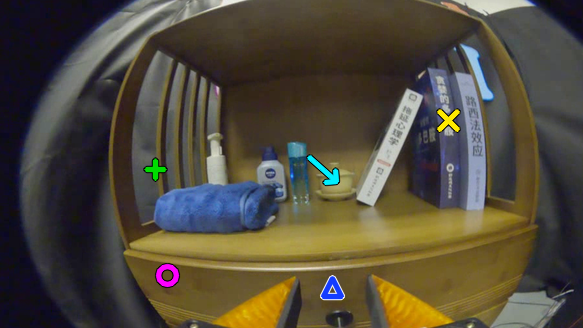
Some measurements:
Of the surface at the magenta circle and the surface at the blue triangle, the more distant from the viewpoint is the surface at the magenta circle.
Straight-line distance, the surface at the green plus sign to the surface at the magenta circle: 18.2 inches.
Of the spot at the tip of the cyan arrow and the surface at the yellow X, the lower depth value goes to the surface at the yellow X.
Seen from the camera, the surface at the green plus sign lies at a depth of 21.2 inches.
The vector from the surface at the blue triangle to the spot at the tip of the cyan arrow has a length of 11.0 inches.
